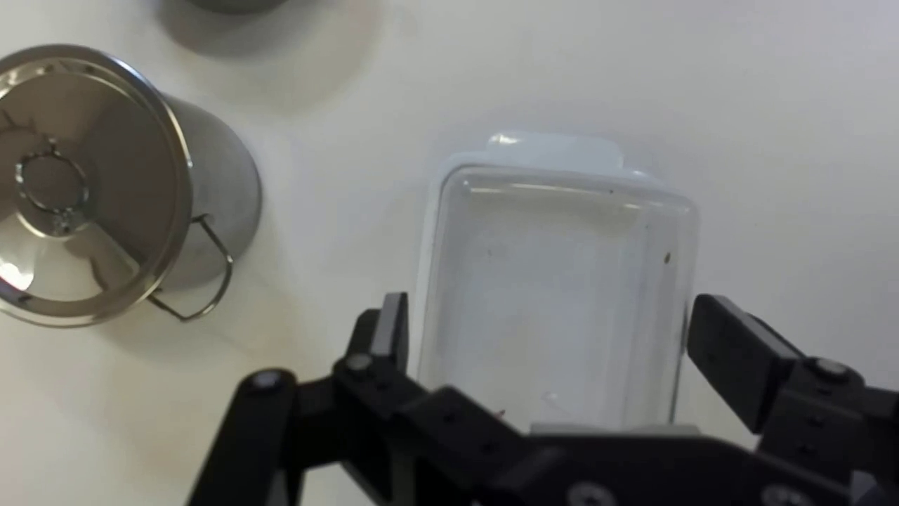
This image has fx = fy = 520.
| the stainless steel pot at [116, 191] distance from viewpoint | 18.8 centimeters |
